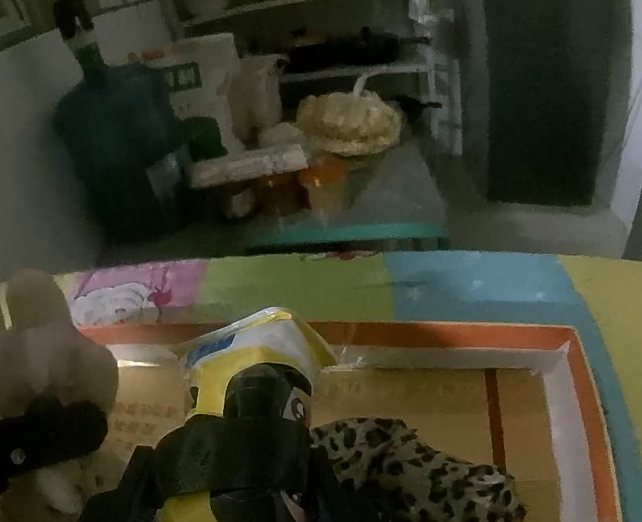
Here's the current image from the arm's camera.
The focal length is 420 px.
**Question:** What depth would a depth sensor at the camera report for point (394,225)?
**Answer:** 0.820 metres

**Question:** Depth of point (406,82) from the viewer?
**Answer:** 1.738 metres

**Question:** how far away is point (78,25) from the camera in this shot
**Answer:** 0.654 metres

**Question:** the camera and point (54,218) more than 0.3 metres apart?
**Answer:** yes

